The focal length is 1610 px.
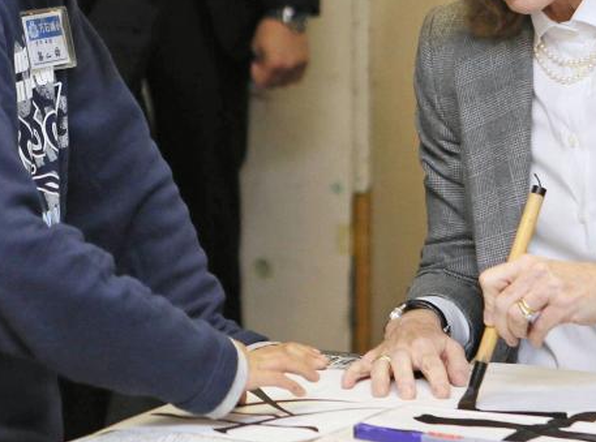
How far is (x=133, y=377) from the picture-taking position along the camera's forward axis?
171 centimetres

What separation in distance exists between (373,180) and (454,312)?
6.29 feet

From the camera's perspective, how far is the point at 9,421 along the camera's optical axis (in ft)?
6.01

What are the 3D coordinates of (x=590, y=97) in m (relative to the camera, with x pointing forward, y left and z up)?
(2.20, -0.40, 0.17)

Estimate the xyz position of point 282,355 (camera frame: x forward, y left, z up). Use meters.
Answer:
(1.95, 0.02, -0.16)

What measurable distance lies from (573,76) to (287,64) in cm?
140

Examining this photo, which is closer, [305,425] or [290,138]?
[305,425]

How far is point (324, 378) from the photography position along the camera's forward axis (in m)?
1.99

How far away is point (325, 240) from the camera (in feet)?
13.2

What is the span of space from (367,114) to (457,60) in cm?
168

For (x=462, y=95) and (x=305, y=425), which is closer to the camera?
(x=305, y=425)

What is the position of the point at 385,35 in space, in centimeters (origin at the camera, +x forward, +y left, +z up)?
(402, -22, 46)

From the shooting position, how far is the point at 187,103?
11.6ft

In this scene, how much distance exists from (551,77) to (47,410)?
846 mm

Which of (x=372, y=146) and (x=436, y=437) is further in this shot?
(x=372, y=146)

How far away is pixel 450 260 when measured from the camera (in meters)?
2.32

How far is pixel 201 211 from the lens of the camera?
3601mm

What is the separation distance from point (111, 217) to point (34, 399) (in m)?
0.28

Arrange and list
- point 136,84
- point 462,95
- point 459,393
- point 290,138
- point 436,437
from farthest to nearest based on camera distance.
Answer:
1. point 290,138
2. point 136,84
3. point 462,95
4. point 459,393
5. point 436,437

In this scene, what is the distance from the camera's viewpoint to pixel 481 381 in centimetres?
189

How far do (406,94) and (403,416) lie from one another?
2391 millimetres

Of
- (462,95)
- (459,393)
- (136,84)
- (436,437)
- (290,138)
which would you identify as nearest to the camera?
(436,437)

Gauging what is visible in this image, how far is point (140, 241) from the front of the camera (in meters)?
2.07
